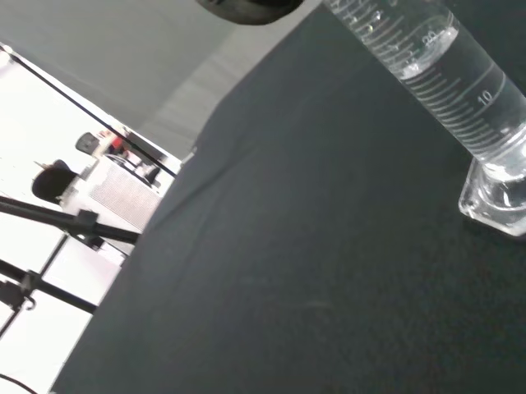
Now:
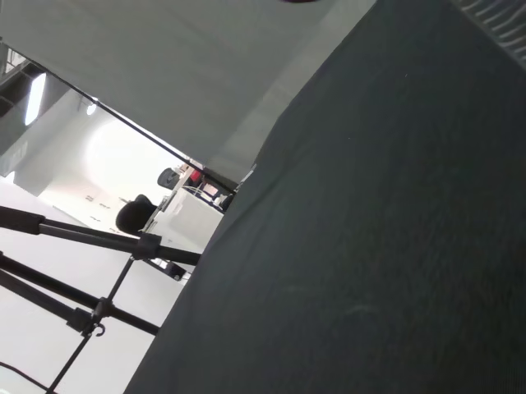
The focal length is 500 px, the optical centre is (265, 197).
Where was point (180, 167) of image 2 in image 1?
[100, 132]
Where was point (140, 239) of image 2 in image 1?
[76, 215]
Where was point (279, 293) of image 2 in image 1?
[232, 284]
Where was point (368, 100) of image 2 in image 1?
[314, 110]
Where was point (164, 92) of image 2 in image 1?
[99, 62]
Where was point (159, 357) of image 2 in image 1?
[100, 334]
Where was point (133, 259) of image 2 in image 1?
[69, 236]
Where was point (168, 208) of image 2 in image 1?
[90, 177]
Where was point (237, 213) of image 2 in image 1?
[178, 198]
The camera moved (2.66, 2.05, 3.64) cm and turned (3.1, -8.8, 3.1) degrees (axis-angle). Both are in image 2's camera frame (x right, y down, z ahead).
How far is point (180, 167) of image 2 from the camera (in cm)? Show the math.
Match in image 1: (100, 132)
Lens distortion: small
Corrected for the turn = (100, 132) rotated by (-3.1, 8.8, -3.1) degrees = (180, 168)
Shift in y = 168 - 167 = 1 px, too small to triangulate
Estimated depth ≈ 700.8 cm
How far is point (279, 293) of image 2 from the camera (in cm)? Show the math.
Match in image 1: (232, 284)
Lens distortion: small
Corrected for the turn = (232, 284) rotated by (-3.1, 8.8, -3.1) degrees = (315, 312)
Shift in x = 315 - 279 = 36 px
Pixels from centre = 315 - 265 = 50 px
Depth = (focal length * move right - pixels from centre * move ahead) / shift = (500 * 2.66 - 50 * 3.64) / 36 = (1330 - 182) / 36 = 1148 / 36 = 31.9 cm
